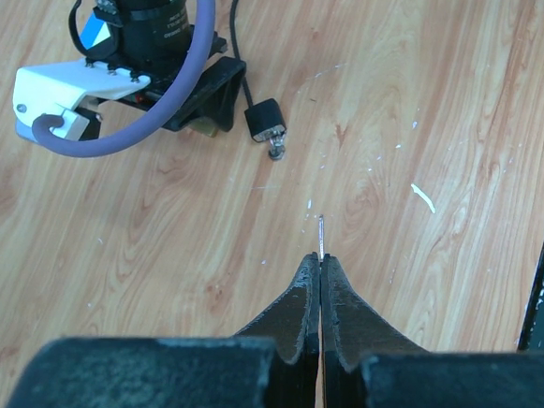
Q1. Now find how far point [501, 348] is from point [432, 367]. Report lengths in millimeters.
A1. 358 mm.

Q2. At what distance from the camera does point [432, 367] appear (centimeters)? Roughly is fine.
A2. 3 cm.

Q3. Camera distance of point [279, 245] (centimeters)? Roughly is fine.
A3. 39 cm.

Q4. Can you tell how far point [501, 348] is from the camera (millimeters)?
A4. 319 mm.

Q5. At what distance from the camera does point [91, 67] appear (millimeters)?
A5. 308 mm.

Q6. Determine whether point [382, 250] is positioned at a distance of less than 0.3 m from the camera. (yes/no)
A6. No.

